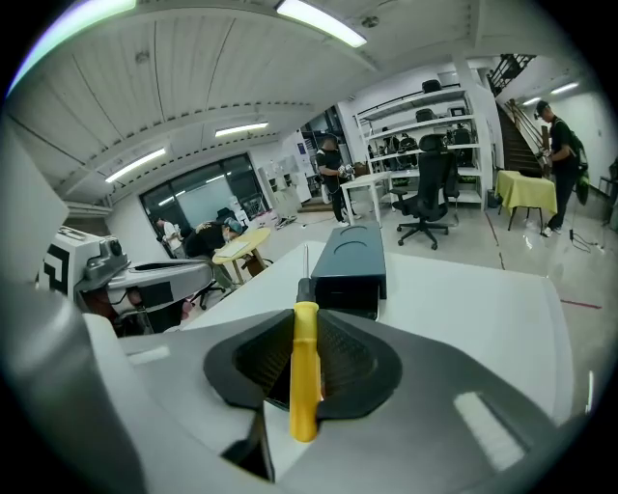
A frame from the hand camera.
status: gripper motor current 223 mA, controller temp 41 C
Q: Pick the farther one: the spot at (271, 286) or the spot at (248, 111). Tell me briefly.
A: The spot at (248, 111) lies farther out.
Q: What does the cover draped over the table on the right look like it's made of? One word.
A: Fabric
Q: Which is nearer to the camera, would you say: the spot at (224, 123) or the point at (343, 297)? Tell me briefly.
A: Closer: the point at (343, 297)
Q: In three-dimensional space, how far apart are the point at (343, 297) and the spot at (432, 306)? Answer in mm. Tell me briefly.
A: That's roughly 176 mm.
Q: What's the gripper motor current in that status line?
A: The gripper motor current is 223 mA.
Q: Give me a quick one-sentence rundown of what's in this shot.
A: A fisheye view from a gripper holding a yellow-handled tool over a white table, with people, tables, shelves and an office chair in the workshop-like room behind.
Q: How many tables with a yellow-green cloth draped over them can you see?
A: Just one
Q: How much distance separates the camera from the spot at (247, 173)? Answer in mm. Tell me briefly.
A: Roughly 4591 mm.
